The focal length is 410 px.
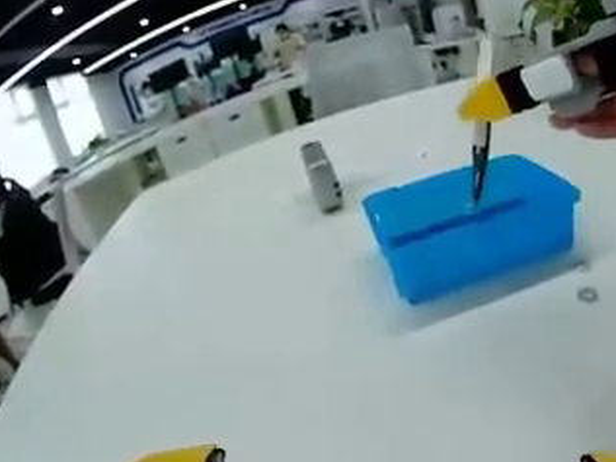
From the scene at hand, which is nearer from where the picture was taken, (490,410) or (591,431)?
(591,431)

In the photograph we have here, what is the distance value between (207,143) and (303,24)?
3.12 m

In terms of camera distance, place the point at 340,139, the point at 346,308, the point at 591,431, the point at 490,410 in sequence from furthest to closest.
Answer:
1. the point at 340,139
2. the point at 346,308
3. the point at 490,410
4. the point at 591,431

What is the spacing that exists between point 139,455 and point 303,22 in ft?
17.87

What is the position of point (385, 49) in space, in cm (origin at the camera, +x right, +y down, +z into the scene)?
(30.4, -80.3, 167.2)

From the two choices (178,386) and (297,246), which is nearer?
(178,386)

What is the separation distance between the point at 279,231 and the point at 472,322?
1.037 ft

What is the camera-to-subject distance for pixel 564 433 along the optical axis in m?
0.17

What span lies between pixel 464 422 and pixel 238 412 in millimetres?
164

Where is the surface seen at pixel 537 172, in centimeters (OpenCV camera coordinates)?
(21.3, -5.8, 34.2)

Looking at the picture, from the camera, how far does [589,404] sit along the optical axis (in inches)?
6.98

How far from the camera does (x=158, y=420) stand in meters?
0.30

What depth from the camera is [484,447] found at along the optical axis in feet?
0.62

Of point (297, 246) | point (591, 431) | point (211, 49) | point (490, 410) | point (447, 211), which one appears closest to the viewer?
point (591, 431)

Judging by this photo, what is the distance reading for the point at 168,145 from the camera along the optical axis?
104.10 inches

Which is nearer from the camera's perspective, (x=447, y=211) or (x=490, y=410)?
(x=490, y=410)

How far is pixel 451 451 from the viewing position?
0.641ft

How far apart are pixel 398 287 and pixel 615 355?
6.74 inches

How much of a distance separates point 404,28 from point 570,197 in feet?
5.42

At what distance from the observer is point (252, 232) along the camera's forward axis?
57.0 cm

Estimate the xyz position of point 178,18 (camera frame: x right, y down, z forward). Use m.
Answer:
(-1.906, -2.833, 4.893)

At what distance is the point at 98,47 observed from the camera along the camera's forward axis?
4.98 meters

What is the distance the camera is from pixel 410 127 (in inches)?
30.66
